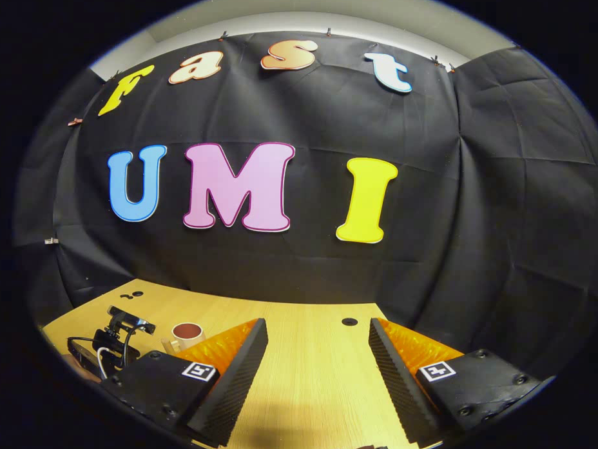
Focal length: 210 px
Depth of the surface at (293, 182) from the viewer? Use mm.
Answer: Its depth is about 626 mm.
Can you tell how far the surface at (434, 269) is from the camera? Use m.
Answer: 0.703 m, roughly.
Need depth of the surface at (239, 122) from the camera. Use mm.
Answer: The depth is 579 mm.
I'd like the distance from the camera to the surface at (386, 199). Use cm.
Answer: It's roughly 64.6 cm from the lens.
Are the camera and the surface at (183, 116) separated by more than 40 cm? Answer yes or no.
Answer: yes
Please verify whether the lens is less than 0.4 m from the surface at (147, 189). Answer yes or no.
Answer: no
